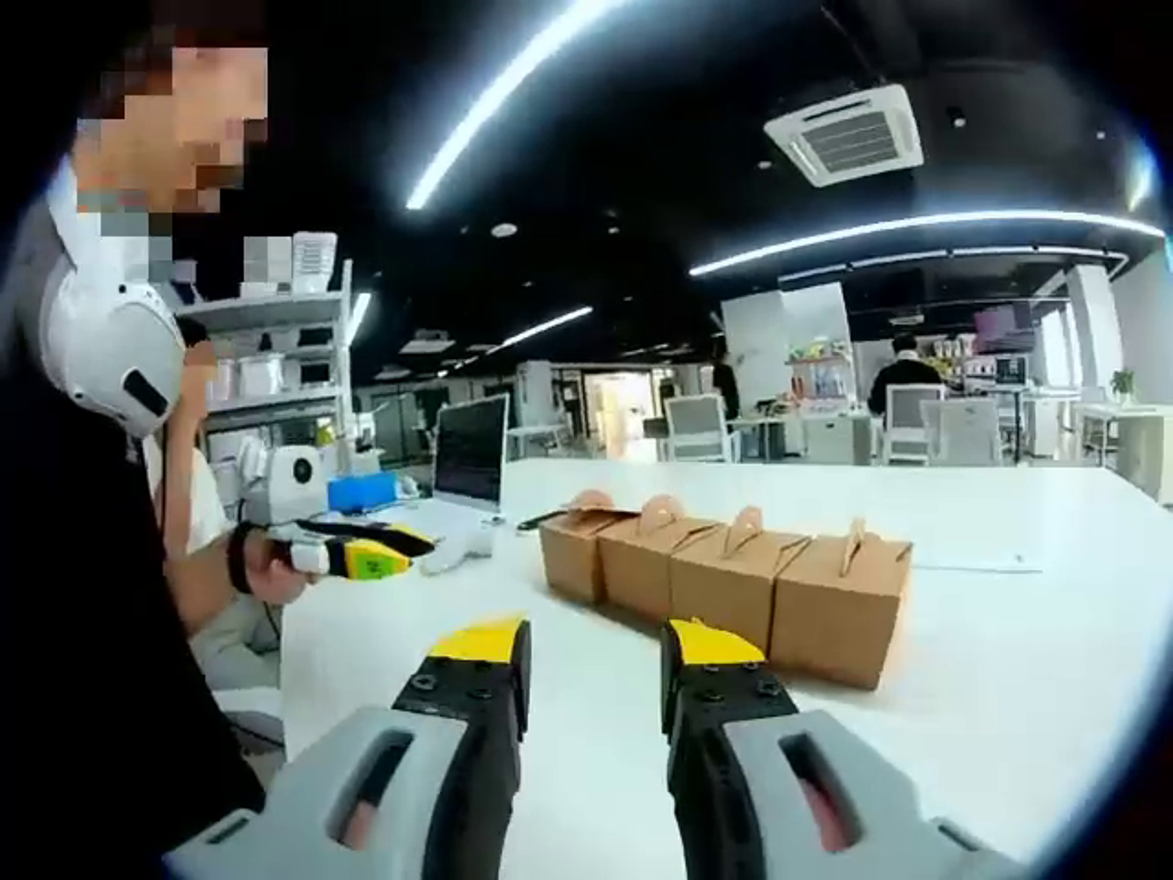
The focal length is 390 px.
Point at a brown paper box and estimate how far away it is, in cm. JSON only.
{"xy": [636, 549], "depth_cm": 35.4}
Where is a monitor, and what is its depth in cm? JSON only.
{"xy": [470, 429], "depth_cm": 87.6}
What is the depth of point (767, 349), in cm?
449.5
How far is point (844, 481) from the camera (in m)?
0.760
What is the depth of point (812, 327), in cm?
339.4
